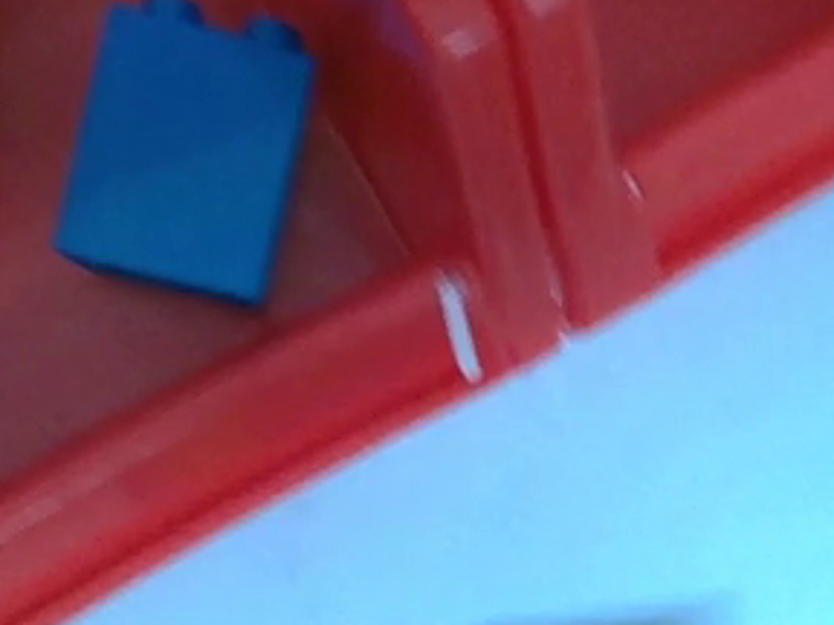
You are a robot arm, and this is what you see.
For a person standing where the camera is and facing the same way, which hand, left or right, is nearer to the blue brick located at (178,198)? Left.
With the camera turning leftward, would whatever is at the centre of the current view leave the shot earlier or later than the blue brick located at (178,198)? Earlier.
